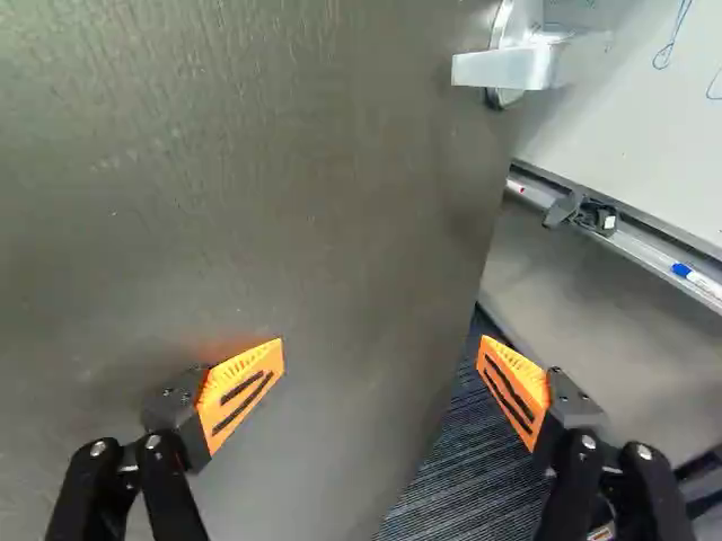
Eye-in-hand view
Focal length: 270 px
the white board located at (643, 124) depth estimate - 517 millimeters.
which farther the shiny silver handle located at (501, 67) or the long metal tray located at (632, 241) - The long metal tray.
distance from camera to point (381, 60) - 149 millimeters.
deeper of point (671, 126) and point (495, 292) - Point (495, 292).
